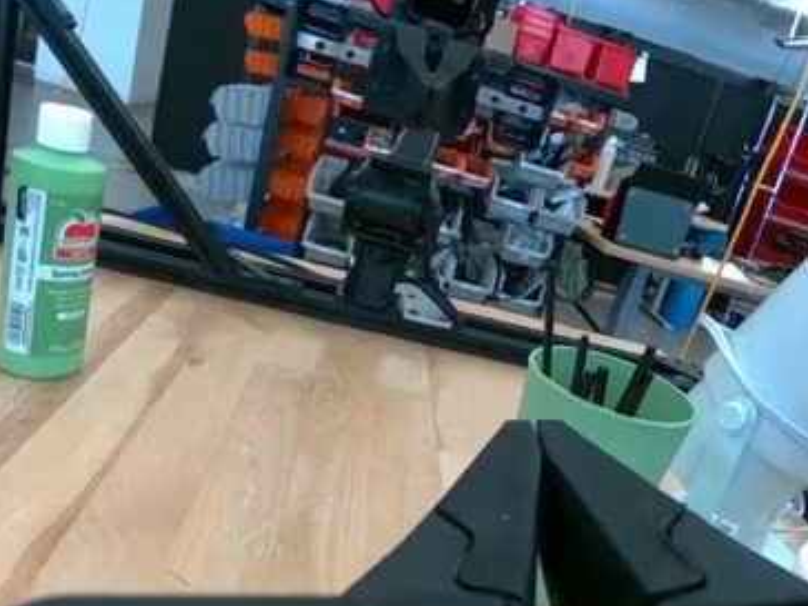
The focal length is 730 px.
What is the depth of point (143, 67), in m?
3.801
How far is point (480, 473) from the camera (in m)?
0.085
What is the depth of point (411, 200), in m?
0.648
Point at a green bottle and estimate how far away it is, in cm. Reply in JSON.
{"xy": [54, 174], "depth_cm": 39.0}
